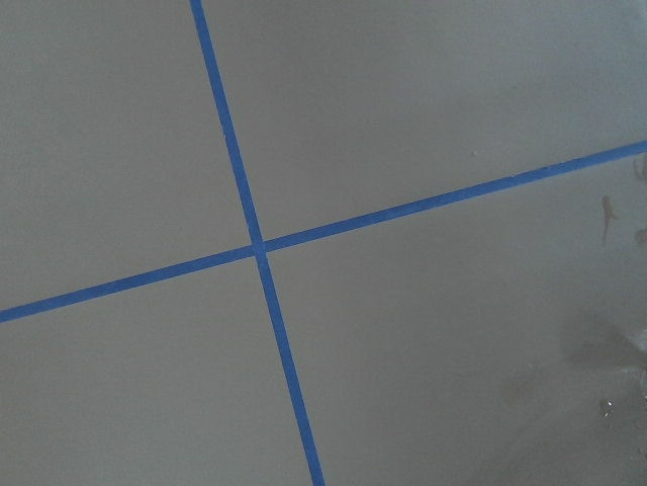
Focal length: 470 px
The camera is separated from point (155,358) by 40.8 cm.
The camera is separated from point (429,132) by 42.2 cm.
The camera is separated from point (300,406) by 40.9 cm.
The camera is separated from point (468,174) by 42.1 cm.
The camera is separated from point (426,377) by 41.2 cm.
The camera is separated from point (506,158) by 42.2 cm.
